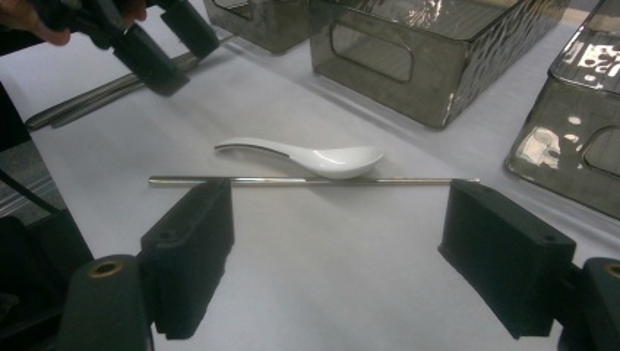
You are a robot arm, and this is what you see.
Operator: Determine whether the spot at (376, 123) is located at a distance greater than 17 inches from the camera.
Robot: No.
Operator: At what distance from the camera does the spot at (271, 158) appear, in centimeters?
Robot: Approximately 25.4 centimeters.
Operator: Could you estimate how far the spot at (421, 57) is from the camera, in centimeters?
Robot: Approximately 22.4 centimeters.
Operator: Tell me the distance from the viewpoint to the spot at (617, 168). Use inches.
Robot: Approximately 6.8 inches.
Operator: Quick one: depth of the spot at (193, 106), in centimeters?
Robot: Approximately 30.8 centimeters.
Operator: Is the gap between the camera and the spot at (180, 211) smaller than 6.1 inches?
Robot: Yes.
